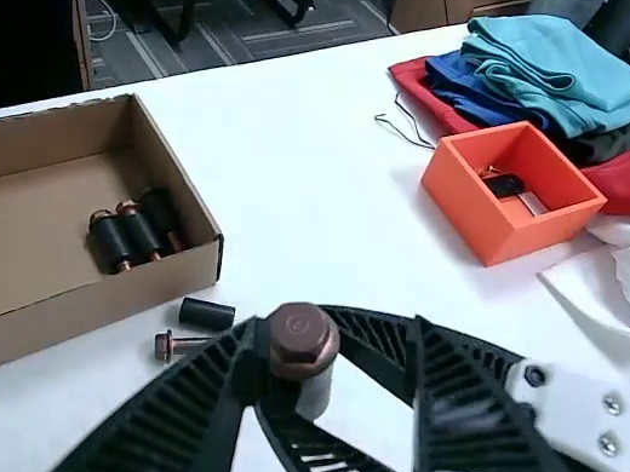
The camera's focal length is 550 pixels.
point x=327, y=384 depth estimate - 14.9 centimeters
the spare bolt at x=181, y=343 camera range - 33.7 centimeters
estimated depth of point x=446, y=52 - 57.0 centimeters
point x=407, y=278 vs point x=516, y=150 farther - point x=516, y=150
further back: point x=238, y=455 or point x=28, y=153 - point x=28, y=153
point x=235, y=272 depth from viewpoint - 38.8 centimeters
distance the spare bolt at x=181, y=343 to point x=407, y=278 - 17.5 centimeters
